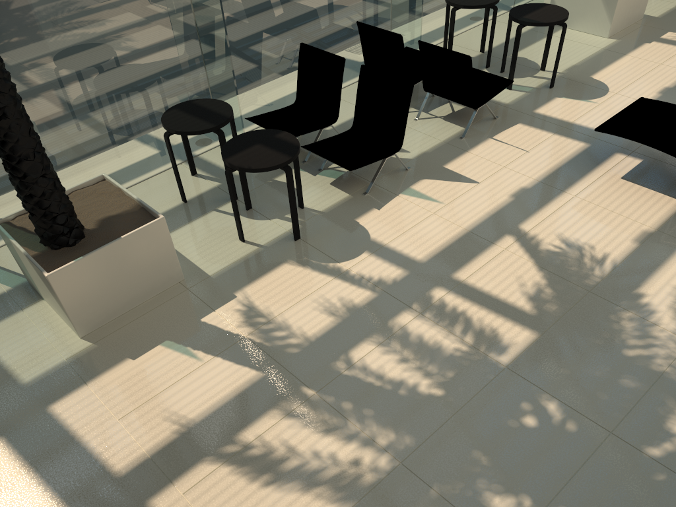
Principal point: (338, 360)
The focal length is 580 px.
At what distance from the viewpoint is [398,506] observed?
3496 millimetres

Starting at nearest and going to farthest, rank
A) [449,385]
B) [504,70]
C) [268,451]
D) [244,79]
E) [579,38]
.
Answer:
[268,451] → [449,385] → [244,79] → [504,70] → [579,38]

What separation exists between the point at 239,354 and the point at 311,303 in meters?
0.76

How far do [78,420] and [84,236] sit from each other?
1.45 m

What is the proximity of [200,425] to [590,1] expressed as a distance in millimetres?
8126

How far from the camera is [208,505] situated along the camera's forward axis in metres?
3.57

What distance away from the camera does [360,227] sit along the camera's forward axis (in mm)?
5419

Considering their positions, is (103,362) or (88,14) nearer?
(103,362)

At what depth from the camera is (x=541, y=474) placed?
3.59 meters

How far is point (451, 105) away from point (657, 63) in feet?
9.65

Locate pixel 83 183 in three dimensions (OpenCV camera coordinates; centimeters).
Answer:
(-219, -152, 496)

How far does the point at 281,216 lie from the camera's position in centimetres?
560

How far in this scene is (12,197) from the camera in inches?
210

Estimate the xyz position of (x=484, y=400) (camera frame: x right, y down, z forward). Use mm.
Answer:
(1021, 276, 4000)

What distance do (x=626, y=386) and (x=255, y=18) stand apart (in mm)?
5210

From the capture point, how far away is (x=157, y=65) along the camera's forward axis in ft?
18.5

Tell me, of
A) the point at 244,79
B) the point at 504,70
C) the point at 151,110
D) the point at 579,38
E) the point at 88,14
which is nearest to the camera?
the point at 88,14

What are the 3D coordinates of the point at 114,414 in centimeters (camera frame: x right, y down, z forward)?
(-158, 38, 408)

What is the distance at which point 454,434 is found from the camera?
3.82 m

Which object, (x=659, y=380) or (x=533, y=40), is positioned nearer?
(x=659, y=380)

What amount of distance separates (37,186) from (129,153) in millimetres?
2090

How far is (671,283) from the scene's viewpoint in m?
4.69

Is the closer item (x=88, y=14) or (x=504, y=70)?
(x=88, y=14)
